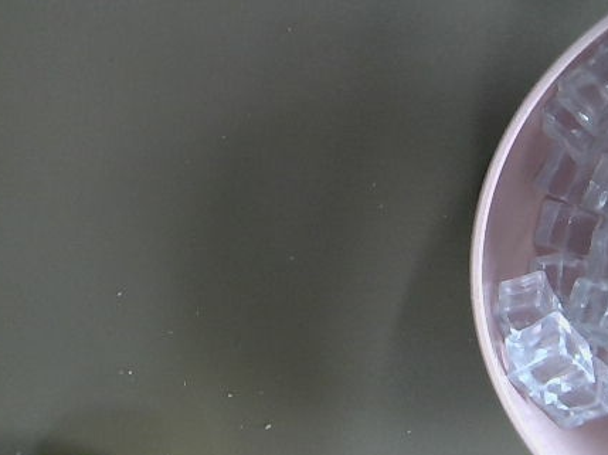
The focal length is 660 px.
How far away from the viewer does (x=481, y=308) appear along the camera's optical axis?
217 millimetres

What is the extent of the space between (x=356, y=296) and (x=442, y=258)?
4.5 cm

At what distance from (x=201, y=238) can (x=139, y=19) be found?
0.368 ft

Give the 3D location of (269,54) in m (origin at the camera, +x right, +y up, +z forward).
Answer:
(-0.016, 0.084, 0.313)

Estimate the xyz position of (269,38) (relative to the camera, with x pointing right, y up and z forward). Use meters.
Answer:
(-0.016, 0.091, 0.313)

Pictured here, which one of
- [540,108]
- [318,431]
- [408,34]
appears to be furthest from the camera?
[318,431]

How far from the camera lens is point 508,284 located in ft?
0.897

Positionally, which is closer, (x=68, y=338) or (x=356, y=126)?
(x=356, y=126)

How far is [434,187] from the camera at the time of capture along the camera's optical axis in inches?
12.30

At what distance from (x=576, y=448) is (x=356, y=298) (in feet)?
0.377

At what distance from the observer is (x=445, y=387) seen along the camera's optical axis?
0.321 meters

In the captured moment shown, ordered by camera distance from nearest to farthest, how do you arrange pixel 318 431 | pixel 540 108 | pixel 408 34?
pixel 540 108, pixel 408 34, pixel 318 431

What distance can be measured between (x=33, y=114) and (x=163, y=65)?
7.1 centimetres

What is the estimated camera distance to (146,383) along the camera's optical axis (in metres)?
0.334

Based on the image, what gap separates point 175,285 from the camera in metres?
0.328

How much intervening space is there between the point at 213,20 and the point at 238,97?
1.54 inches

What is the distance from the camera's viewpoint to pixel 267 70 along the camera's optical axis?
314mm

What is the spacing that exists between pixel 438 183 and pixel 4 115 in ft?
0.717

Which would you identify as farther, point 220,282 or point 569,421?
point 220,282

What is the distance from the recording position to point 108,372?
335 mm

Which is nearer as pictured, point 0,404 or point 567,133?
point 567,133

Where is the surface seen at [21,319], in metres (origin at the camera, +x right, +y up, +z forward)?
(-0.145, -0.047, 0.337)

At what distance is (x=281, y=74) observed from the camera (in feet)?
1.030
